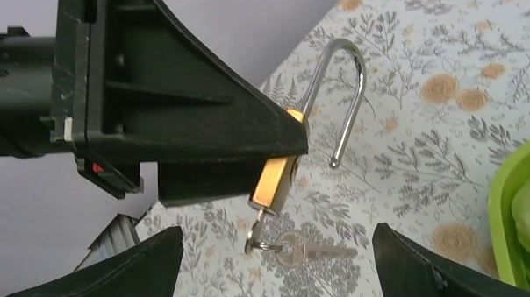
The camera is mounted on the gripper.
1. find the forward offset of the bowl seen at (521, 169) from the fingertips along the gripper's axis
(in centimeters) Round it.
Around 10 cm forward.
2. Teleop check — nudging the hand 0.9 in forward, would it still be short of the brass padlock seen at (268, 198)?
No
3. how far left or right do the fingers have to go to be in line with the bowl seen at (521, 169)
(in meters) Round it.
Estimate: 0.18 m to the right.
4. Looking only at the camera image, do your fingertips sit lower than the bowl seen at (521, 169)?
Yes.
